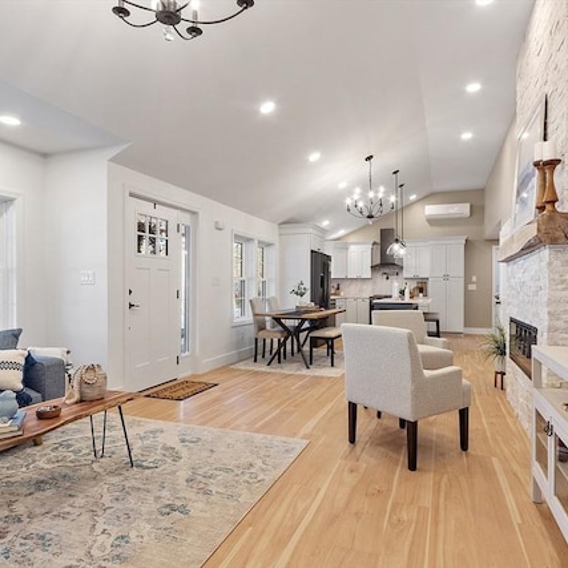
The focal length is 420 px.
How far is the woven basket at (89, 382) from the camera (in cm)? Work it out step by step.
Edges: (89, 363), (89, 401)
Real size ≈ 23.0 cm
Size in pixels = 401 - 363 = 38 px
Distance = focal length * real size / size in pixels = 420 * 23.0 / 38 = 254.2 cm
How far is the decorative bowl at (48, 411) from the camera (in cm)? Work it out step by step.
Edges: (35, 414), (61, 409)
Real size ≈ 14.4 cm
Size in pixels = sqrt((61 - 35)^2 + (414 - 409)^2) = 26 px
Distance = focal length * real size / size in pixels = 420 * 14.4 / 26 = 232.6 cm
